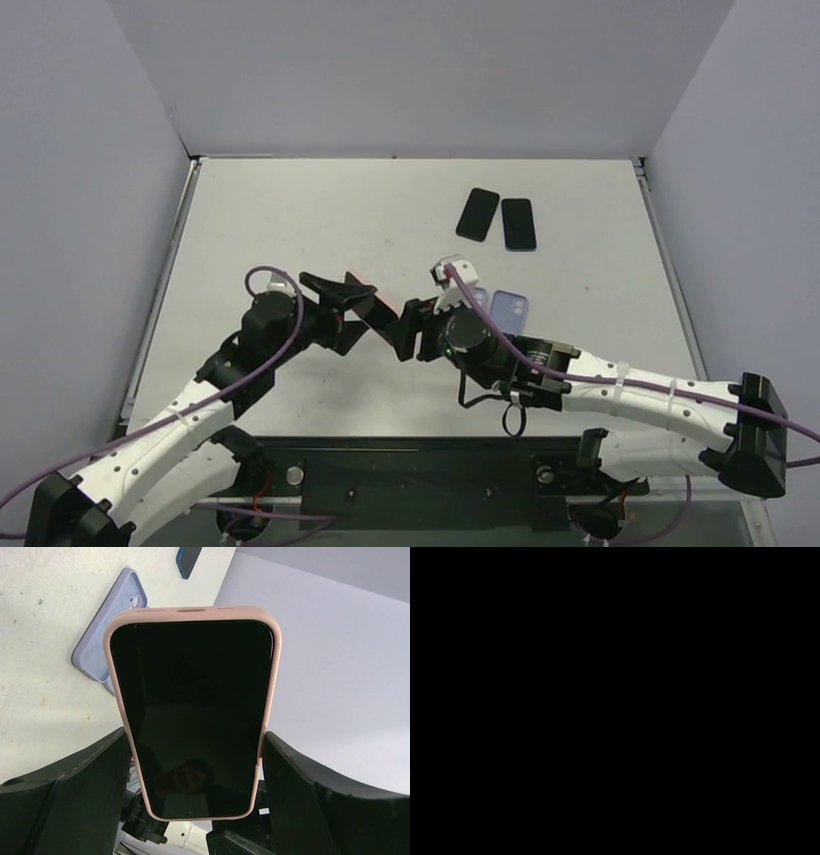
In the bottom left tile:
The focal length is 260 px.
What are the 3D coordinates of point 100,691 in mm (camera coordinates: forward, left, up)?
(392, 158, 14)

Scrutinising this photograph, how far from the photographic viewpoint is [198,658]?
0.373ft

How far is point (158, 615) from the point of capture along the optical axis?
0.344ft

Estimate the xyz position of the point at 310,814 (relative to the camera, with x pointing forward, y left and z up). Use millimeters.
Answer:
(75, -31, -34)

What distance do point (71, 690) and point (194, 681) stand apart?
0.869 feet

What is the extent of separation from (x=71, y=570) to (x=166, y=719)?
8.81 inches

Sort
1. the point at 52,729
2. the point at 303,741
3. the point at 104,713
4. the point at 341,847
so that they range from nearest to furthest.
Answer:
the point at 341,847, the point at 52,729, the point at 104,713, the point at 303,741

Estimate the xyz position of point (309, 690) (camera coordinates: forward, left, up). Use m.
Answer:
(0.807, -0.328, 0.032)

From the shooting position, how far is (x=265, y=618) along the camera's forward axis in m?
0.104

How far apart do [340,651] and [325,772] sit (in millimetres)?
835

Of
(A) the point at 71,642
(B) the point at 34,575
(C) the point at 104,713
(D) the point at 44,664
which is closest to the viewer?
(B) the point at 34,575

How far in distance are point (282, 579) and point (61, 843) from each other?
934 millimetres

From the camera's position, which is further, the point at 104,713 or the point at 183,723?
the point at 104,713

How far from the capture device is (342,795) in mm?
60

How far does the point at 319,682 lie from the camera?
0.805 meters

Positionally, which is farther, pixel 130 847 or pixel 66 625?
pixel 130 847

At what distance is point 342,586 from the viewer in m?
0.821

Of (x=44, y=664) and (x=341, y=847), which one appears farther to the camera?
(x=44, y=664)

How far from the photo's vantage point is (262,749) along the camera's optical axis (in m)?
0.139

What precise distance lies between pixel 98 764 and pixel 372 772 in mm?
898

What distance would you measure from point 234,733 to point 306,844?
0.067 meters

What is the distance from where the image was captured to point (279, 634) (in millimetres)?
108

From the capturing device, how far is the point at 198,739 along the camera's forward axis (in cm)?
13.9
